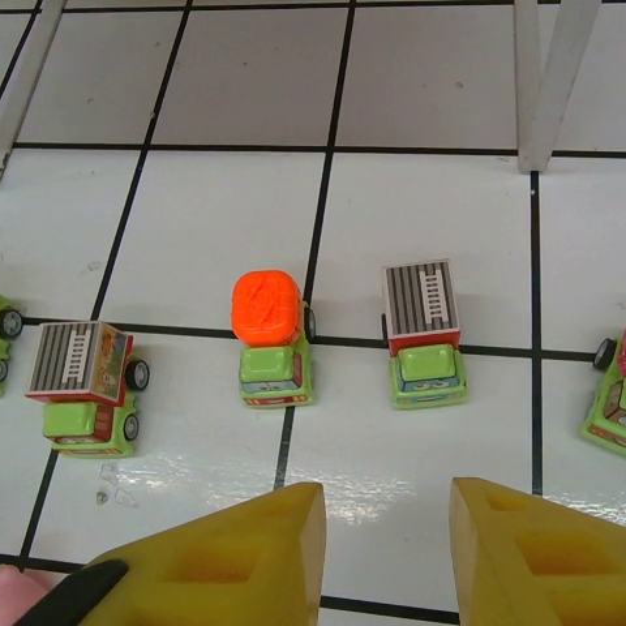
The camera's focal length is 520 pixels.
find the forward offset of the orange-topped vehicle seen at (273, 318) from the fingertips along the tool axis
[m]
0.103
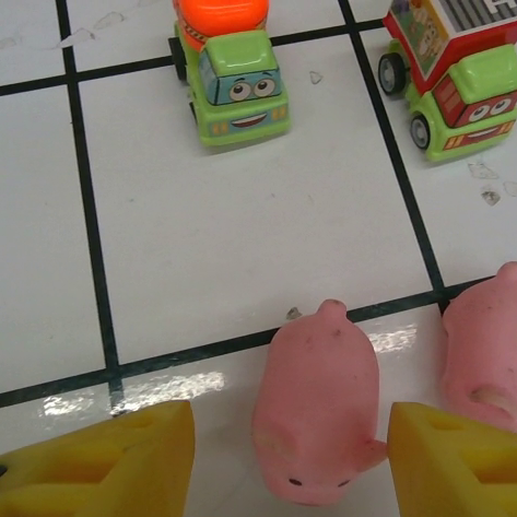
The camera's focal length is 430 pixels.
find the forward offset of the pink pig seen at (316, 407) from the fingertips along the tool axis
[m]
0.006
